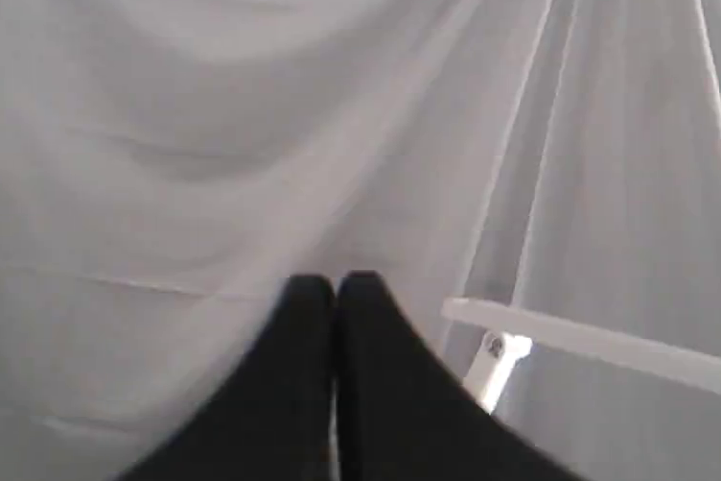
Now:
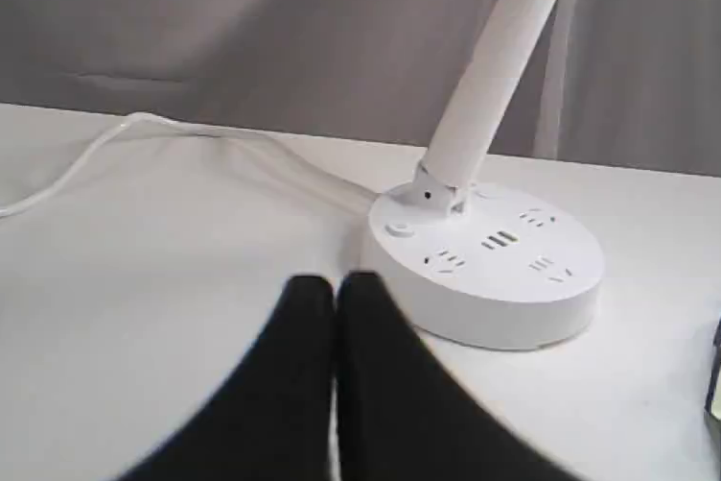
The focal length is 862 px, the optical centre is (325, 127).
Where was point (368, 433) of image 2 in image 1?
on the gripper
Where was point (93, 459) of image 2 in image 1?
out of view
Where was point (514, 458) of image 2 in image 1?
on the gripper
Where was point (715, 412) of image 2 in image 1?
out of view
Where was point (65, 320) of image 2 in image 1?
out of view
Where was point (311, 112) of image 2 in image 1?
hidden
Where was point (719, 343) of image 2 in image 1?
out of view
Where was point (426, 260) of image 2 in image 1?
out of view
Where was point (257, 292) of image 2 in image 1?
out of view
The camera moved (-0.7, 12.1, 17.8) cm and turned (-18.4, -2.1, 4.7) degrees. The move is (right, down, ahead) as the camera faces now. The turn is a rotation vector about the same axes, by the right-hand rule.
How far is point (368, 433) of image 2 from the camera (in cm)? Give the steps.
In image 1: it moves with the camera, so can't triangulate
Estimated depth ~ 7.7 cm
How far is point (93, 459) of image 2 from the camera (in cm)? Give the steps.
In image 1: out of view, so can't triangulate
Estimated depth ~ 37.4 cm
